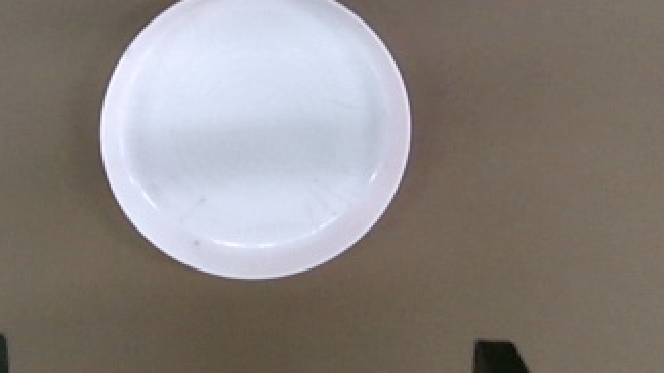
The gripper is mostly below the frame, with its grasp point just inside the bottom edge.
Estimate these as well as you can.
| the plate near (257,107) camera distance | 0.486 m. |
